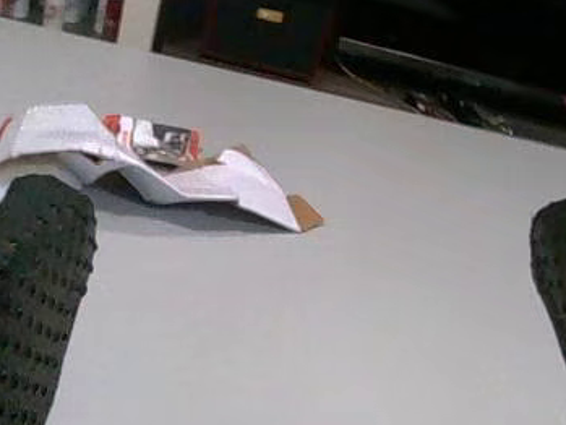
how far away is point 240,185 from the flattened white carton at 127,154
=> 93 mm
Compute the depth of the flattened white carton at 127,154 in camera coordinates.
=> 399 mm
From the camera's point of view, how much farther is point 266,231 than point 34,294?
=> 387 mm
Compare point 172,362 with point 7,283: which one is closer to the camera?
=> point 7,283
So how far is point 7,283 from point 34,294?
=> 7 mm
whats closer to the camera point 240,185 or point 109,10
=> point 240,185
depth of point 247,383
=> 320 mm
